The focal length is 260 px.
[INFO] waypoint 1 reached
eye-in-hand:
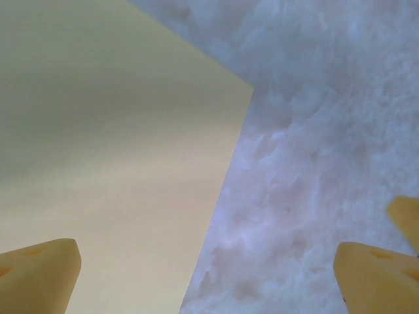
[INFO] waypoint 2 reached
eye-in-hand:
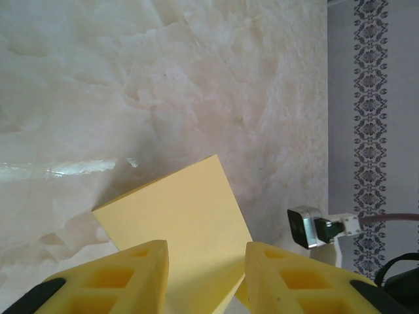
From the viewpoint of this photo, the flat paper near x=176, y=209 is 170mm away.
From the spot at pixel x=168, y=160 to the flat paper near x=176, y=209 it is 71mm.
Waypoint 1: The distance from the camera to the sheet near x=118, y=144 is 150mm.
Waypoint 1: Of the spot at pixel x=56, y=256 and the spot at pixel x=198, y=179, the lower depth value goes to the spot at pixel x=56, y=256.
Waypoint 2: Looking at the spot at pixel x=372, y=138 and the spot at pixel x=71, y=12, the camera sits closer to the spot at pixel x=71, y=12.
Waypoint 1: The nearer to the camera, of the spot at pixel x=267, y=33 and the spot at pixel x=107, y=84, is the spot at pixel x=107, y=84.
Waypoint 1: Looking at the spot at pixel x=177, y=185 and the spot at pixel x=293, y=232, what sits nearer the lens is the spot at pixel x=177, y=185.
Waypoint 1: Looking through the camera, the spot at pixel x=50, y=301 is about 78mm away.
